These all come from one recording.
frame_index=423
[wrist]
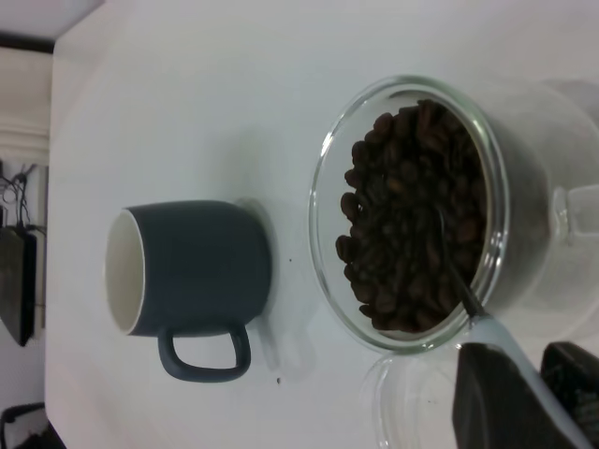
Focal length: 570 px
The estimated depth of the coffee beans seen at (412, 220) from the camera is 18.7 centimeters.
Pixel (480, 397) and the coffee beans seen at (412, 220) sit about 9.2 centimeters from each other.
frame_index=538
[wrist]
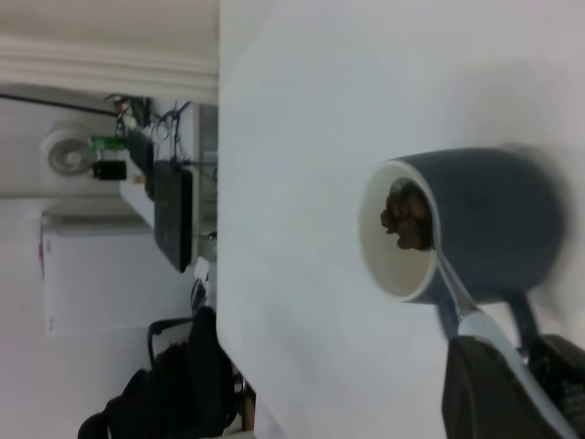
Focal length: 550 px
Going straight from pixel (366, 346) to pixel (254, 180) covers 30.4 centimeters.
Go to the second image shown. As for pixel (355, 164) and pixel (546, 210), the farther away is pixel (355, 164).
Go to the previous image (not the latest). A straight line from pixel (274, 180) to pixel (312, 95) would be 6.2 centimeters long.
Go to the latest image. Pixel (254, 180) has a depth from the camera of 72.4 centimeters.
